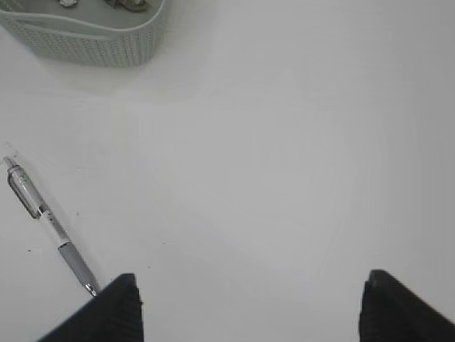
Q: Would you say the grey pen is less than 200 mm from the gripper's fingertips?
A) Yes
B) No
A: B
